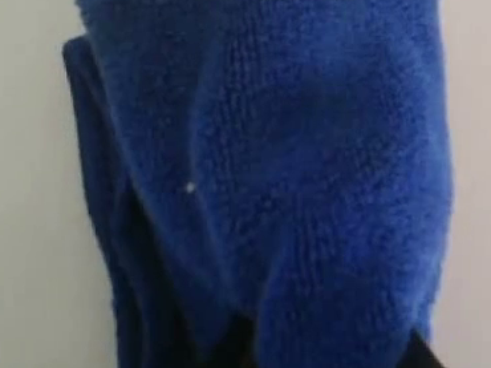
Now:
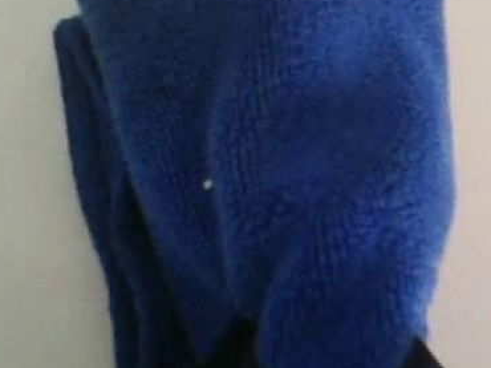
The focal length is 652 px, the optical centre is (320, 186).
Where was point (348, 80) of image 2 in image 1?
moved
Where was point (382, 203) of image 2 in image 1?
moved
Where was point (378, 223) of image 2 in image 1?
moved
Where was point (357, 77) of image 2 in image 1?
moved
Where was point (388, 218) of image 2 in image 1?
moved
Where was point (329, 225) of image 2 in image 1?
moved
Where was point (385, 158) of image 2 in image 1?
moved
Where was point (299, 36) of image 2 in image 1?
moved
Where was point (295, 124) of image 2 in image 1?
moved
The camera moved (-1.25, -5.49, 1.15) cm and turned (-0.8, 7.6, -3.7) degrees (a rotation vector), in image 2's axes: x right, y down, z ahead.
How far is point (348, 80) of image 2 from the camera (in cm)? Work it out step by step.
Same point in image 1: it moved, so can't triangulate
Depth by eye ≈ 9.5 cm
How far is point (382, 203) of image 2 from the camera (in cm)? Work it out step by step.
Same point in image 1: it moved, so can't triangulate
Depth by eye ≈ 8.9 cm
